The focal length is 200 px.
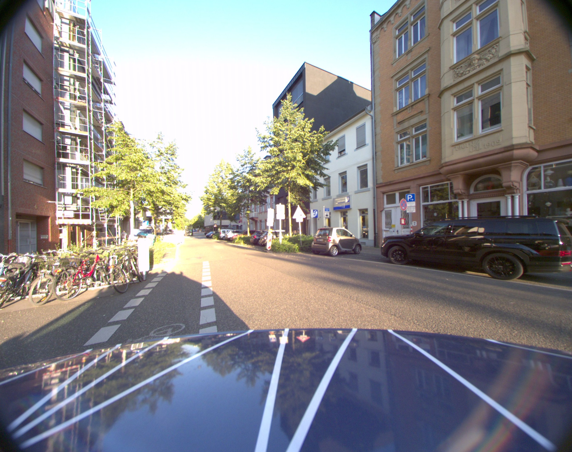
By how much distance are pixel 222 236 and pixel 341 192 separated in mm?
21769

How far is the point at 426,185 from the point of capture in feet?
38.1

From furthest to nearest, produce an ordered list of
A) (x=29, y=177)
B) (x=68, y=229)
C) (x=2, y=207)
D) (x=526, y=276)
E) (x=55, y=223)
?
(x=68, y=229) → (x=55, y=223) → (x=29, y=177) → (x=2, y=207) → (x=526, y=276)

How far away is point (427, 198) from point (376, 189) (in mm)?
3183

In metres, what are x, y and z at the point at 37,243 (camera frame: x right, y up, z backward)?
(-16.00, -0.95, -12.88)

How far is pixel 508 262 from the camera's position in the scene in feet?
17.2

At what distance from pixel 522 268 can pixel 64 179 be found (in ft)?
77.3

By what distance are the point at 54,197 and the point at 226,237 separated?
55.1ft

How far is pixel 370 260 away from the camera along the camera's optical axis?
32.3ft

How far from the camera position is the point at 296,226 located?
2599 centimetres

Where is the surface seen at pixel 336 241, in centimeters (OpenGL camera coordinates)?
(260, -70, -1060)

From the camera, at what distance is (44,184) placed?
1269cm

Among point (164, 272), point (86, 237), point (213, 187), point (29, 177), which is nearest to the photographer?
point (164, 272)

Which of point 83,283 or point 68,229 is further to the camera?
point 68,229

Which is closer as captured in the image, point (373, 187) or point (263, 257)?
point (263, 257)

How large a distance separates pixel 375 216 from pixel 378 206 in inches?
31.5

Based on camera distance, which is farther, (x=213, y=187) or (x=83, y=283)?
(x=213, y=187)

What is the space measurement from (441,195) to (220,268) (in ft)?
46.3

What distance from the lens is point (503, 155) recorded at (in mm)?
7921

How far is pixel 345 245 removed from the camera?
428 inches

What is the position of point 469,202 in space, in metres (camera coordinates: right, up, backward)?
(8.85, 1.24, -9.74)

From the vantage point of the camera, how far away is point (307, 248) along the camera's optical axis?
1274 cm

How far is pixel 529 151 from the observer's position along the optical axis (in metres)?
7.52
